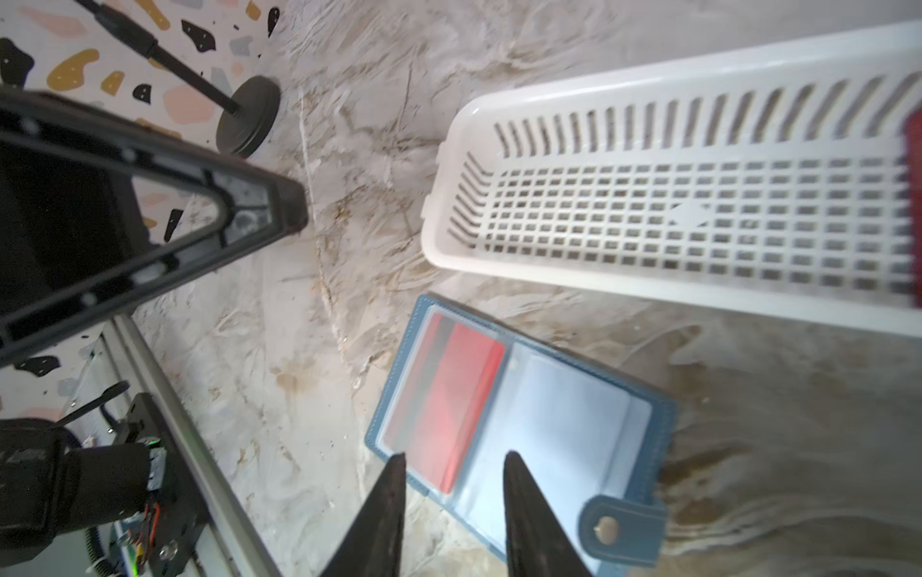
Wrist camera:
1. Which half of a mirrored copy of this photo contains the part of the white basket at pixel <706, 181>, right or left?
left
2. Which side of the image centre is crowded by the white basket at pixel <706, 181>, left or right?
right
